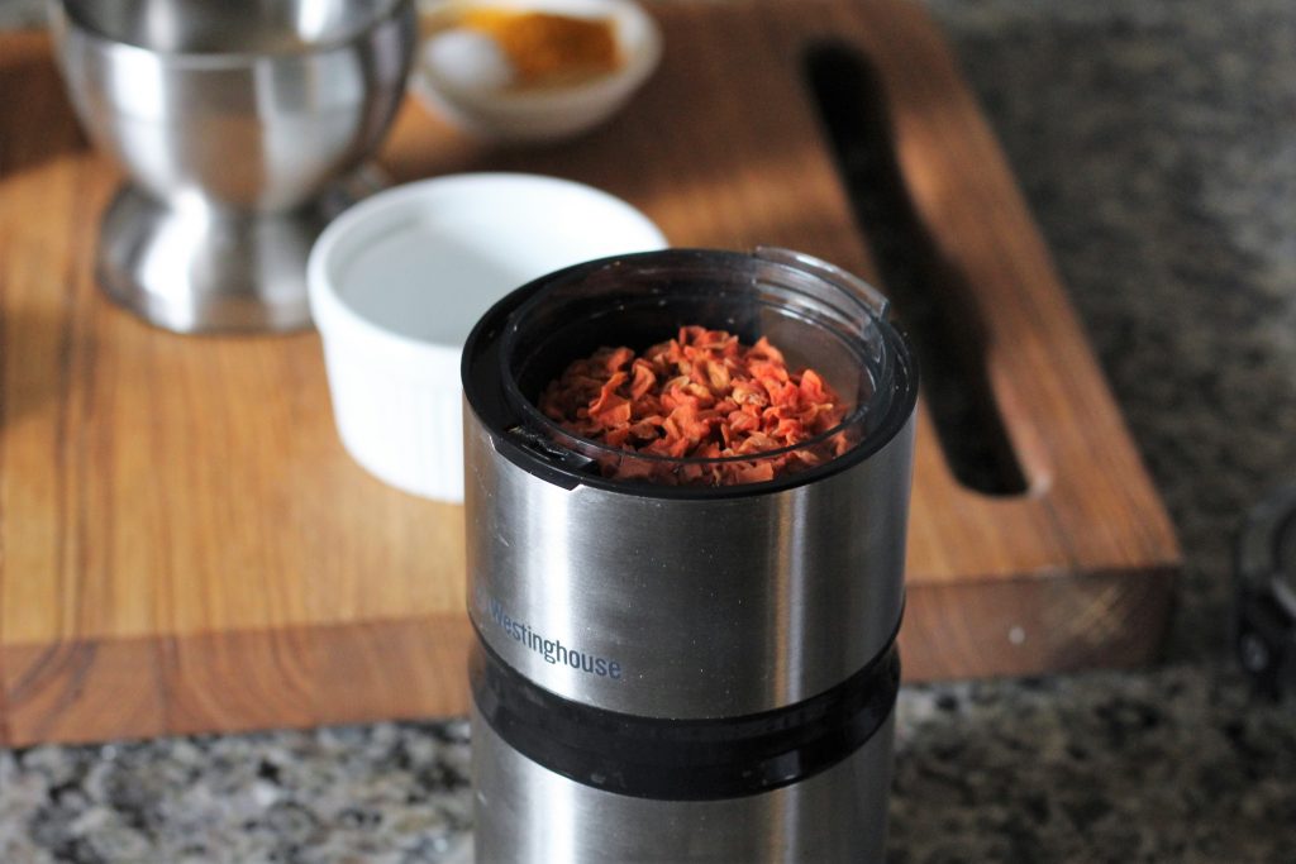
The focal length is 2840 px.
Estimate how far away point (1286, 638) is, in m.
0.659
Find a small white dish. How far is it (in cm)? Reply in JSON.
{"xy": [437, 301], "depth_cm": 74.7}
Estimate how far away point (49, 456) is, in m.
0.724
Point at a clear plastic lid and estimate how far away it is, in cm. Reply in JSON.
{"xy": [710, 302], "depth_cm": 56.4}
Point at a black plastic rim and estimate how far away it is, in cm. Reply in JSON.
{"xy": [570, 475], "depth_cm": 50.8}
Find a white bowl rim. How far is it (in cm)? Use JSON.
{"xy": [401, 197], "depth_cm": 74.6}
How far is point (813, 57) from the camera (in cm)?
94.4
